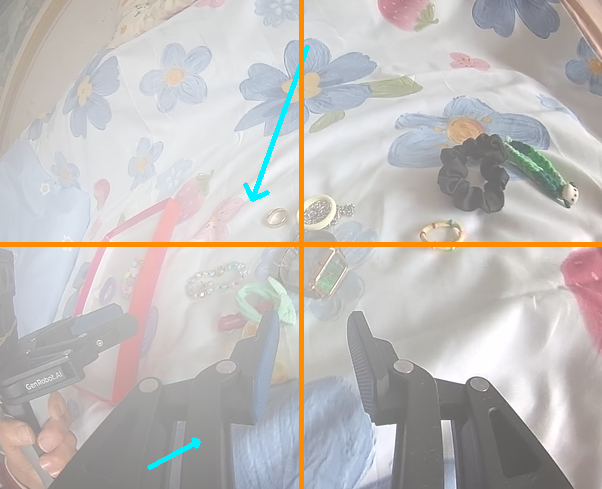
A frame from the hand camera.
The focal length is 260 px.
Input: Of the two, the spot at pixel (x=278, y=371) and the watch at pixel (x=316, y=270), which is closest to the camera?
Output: The spot at pixel (x=278, y=371)
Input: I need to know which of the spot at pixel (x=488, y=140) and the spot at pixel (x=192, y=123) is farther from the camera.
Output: The spot at pixel (x=192, y=123)
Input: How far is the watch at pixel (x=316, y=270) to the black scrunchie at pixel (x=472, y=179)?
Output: 145 millimeters
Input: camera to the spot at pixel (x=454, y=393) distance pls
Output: 64 millimeters
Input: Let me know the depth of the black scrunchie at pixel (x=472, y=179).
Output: 173 millimeters
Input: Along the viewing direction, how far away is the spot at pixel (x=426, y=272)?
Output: 161 millimeters
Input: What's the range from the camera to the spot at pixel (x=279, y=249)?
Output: 243 millimeters
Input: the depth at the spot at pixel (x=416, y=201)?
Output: 198 millimeters
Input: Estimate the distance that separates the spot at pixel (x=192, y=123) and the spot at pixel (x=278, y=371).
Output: 550 millimeters
